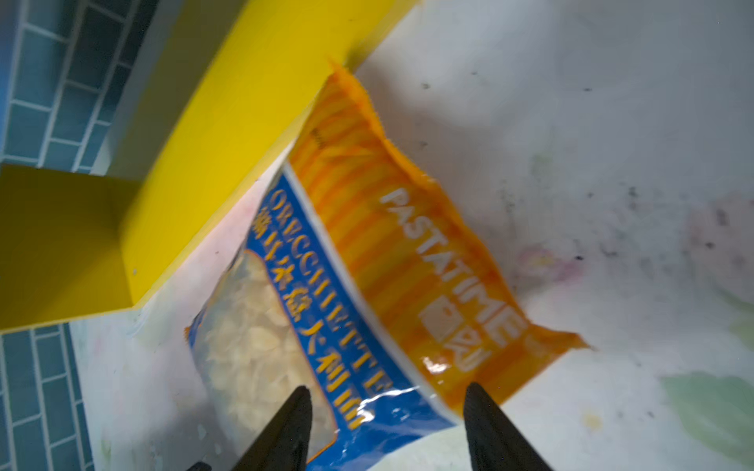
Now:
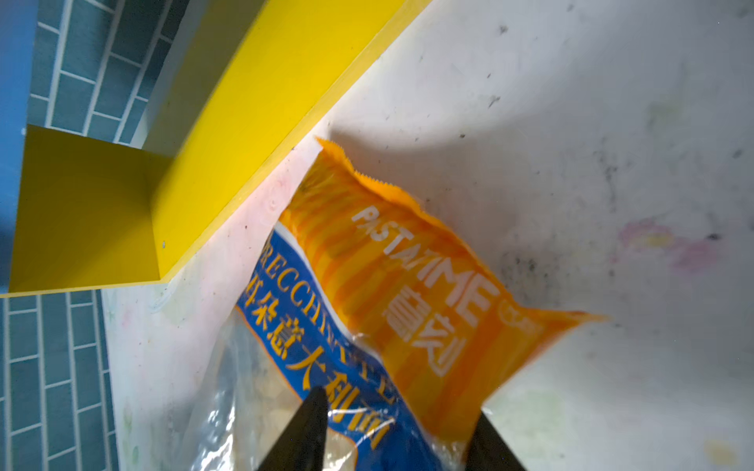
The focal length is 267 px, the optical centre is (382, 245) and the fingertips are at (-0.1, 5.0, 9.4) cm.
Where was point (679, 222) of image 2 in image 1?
[556, 246]
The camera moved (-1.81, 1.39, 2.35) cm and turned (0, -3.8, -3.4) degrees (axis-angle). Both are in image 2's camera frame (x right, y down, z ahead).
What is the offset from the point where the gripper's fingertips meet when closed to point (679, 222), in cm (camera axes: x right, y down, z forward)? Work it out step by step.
Same point in image 1: (556, 246)
Lens distortion: small
Corrected for the turn = (556, 246) rotated by (0, 3.8, 3.4) degrees = (582, 257)
Disparity in x = 582 − 679 = -97 px
Pixels from centre = 582 − 382 = 200 px
Depth = (focal length × move right − pixels from centre × move ahead) ÷ disparity = (267 × (-1.81) − 200 × 2.35) ÷ (-97) = (-483.27 − 470) ÷ (-97) = -953.27 ÷ (-97) = 9.8 cm
Right of the camera = (x − centre x) × depth ÷ focal length = (679 − 382) × 9.8 ÷ 267 = 10.9 cm
Down from the camera = (y − centre y) × depth ÷ focal length = (222 − 245) × 9.8 ÷ 267 = -0.8 cm
From the fingertips = (right, down, depth) − fingertips = (10.9, -0.8, 9.8) − (-0.1, 5.0, 9.4) = (11.0, -5.8, 0.4) cm
Between the fingers? no
